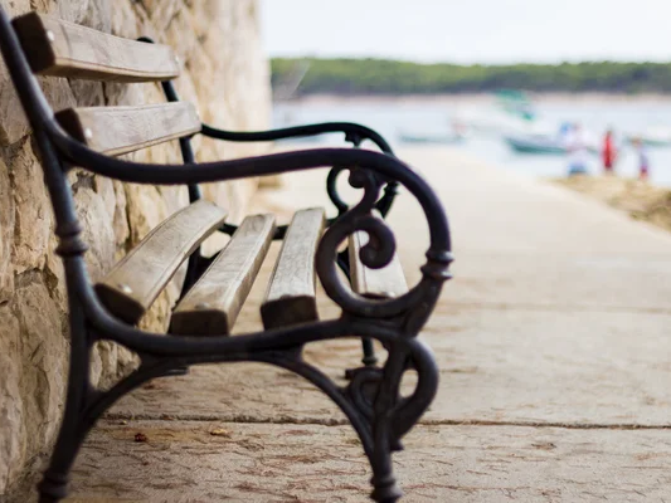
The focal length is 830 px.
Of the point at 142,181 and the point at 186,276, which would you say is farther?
the point at 186,276

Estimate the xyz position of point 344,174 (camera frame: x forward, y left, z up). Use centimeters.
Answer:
(887, -9, 83)

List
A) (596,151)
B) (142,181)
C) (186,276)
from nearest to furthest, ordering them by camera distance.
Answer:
(142,181) < (186,276) < (596,151)

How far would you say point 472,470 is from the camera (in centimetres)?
176

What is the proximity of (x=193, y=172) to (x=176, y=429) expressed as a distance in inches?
33.9

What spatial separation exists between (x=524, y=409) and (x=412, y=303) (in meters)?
0.98

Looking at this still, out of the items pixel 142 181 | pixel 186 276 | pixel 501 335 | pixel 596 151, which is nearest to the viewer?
pixel 142 181

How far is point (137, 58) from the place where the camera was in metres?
1.91

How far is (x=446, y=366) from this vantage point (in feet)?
8.34

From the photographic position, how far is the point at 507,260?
441 centimetres

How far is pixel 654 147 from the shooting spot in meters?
51.0

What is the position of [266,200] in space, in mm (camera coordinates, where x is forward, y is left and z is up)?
(6249, 520, 383)

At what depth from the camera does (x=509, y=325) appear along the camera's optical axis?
3071mm

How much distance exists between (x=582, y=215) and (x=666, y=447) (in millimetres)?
4830

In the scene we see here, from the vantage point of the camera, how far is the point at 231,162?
1.32 meters

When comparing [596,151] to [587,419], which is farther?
[596,151]

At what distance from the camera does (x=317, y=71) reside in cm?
5744

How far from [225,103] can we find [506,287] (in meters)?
1.96

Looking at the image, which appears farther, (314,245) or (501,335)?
(501,335)

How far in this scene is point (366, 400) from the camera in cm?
137

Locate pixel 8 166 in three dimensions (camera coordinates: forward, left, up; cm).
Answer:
(154, 61, 16)

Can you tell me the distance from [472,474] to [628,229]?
4.48 meters

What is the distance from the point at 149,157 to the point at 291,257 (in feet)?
3.21
